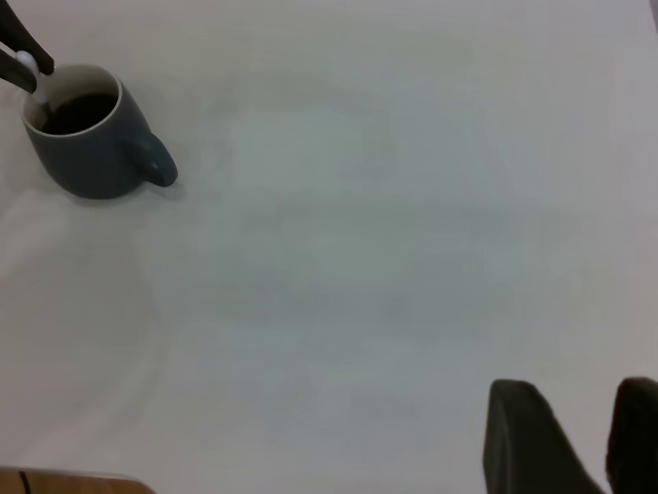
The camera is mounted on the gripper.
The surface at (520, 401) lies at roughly eleven centimetres from the camera.
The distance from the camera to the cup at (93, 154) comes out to fifty-six centimetres.
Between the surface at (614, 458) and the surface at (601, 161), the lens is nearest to the surface at (614, 458).
